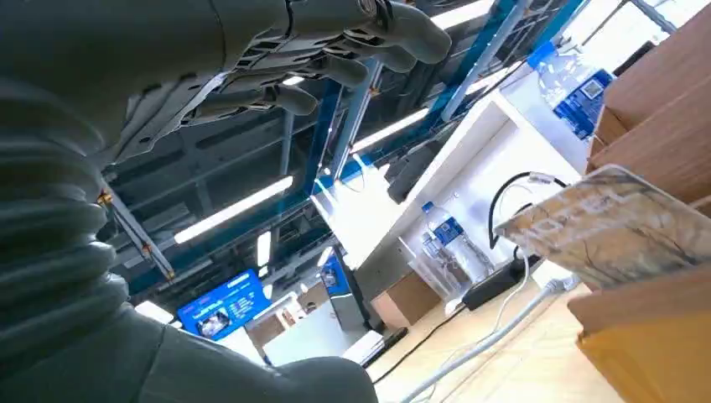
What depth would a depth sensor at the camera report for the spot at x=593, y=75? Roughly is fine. 37 cm
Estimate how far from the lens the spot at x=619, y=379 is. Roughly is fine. 16 cm
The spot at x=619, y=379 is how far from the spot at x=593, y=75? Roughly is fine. 33 cm
